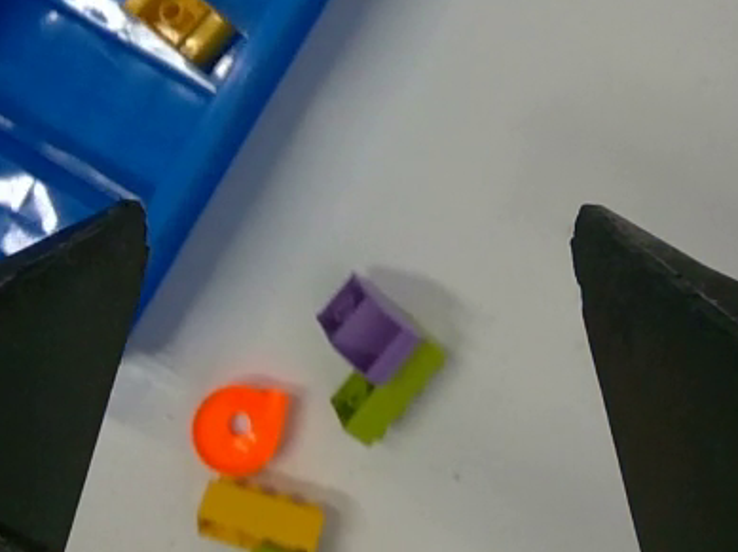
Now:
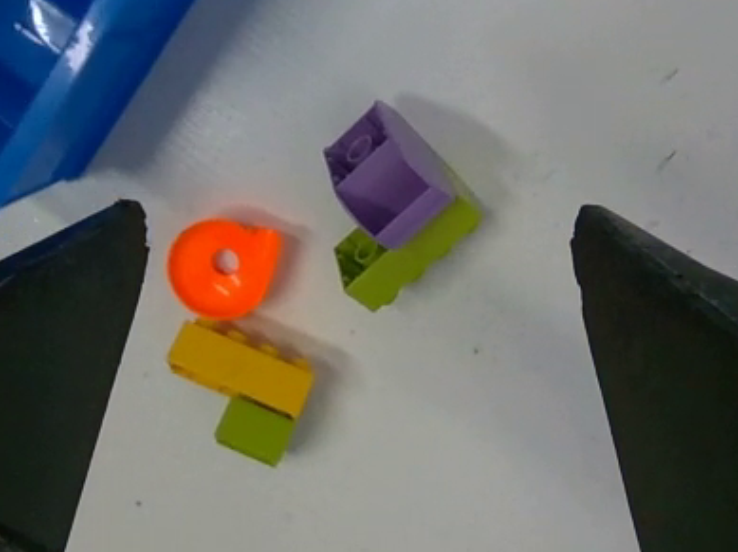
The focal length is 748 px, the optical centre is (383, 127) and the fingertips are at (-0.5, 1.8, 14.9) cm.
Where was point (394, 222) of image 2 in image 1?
[378, 362]
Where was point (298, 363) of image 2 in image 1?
[308, 506]
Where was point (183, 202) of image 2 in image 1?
[201, 376]
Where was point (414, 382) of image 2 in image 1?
[407, 513]
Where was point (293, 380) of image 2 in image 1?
[305, 520]
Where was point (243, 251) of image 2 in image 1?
[254, 411]
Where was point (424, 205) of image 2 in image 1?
[399, 346]
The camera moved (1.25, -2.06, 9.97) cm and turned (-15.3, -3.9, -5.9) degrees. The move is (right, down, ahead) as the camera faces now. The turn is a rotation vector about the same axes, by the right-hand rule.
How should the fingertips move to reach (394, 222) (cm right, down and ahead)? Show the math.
In image 1: (378, 362)
Lens distortion: small
With the camera's turn undone = (378, 362) rotated by (15.3, 3.9, 5.9) degrees = (415, 156)
Parallax in y = 156 - 222 = -66 px
Pixels from centre = 156 - 127 = 29 px
Depth = (focal length * move down - pixels from centre * move ahead) / parallax = (748 * (-2.06) - 29 * 9.97) / (-66) = (-1540.88 - 289.13) / (-66) = -1830.01 / (-66) = 27.7 cm
Right of the camera = (x - centre x) * depth / focal length = (394 - 383) * 27.7 / 748 = 0.4 cm
Down from the camera = (y - centre y) * depth / focal length = (222 - 127) * 27.7 / 748 = 3.5 cm
Offset = (right, down, depth) - fingertips = (0.4, 3.5, 27.7) - (-0.5, 1.8, 14.9) = (0.9, 1.7, 12.8) cm
Between the fingers? no
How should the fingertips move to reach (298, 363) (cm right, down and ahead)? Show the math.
In image 1: (308, 506)
Lens distortion: small
With the camera's turn undone = (308, 506) rotated by (15.3, 3.9, 5.9) degrees = (338, 273)
Parallax in y = 273 - 363 = -90 px
Pixels from centre = 273 - 127 = 146 px
Depth = (focal length * move down - pixels from centre * move ahead) / parallax = (748 * (-2.06) - 146 * 9.97) / (-90) = (-1540.88 - 1455.62) / (-90) = -2996.5 / (-90) = 33.3 cm
Right of the camera = (x - centre x) * depth / focal length = (298 - 383) * 33.3 / 748 = -3.8 cm
Down from the camera = (y - centre y) * depth / focal length = (363 - 127) * 33.3 / 748 = 10.5 cm
Offset = (right, down, depth) - fingertips = (-3.8, 10.5, 33.3) - (-0.5, 1.8, 14.9) = (-3.3, 8.7, 18.4) cm
Between the fingers? no
